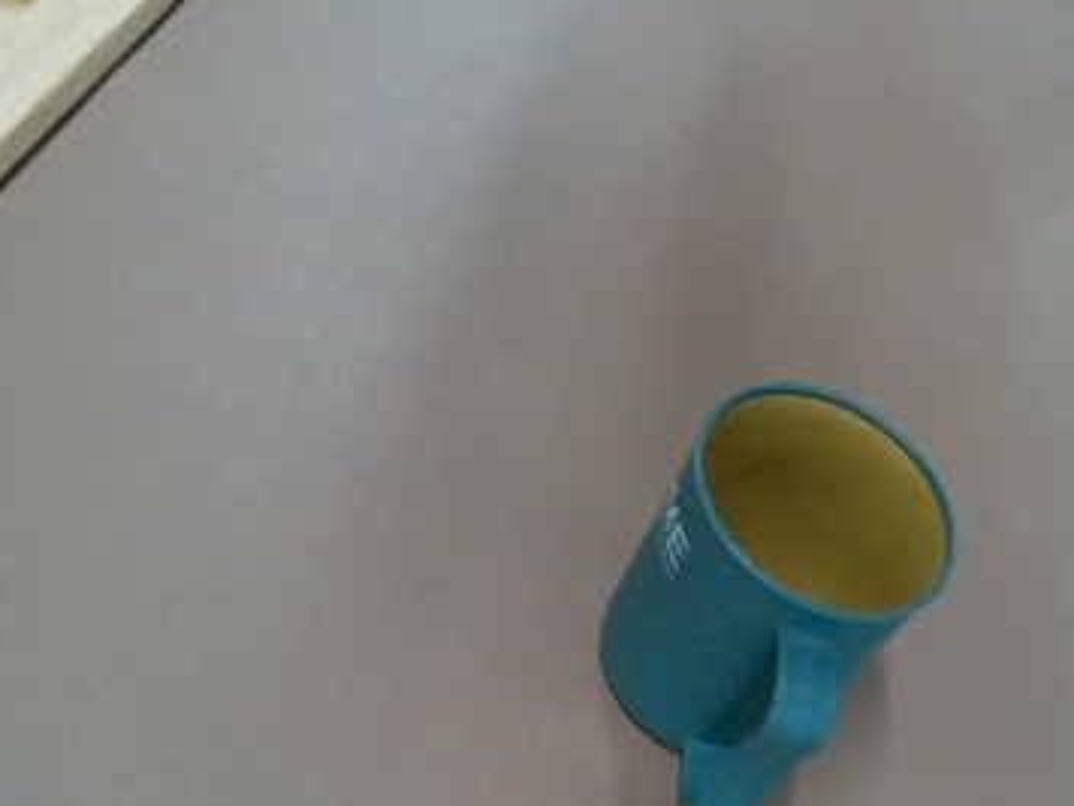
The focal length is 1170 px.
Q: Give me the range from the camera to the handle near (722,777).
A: The distance from the camera to the handle near (722,777) comes out to 33.0 cm.
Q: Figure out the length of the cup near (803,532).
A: Lengthwise, the cup near (803,532) comes in at around 12.0 cm.
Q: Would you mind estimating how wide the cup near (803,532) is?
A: The breadth of the cup near (803,532) is about 6.9 cm.
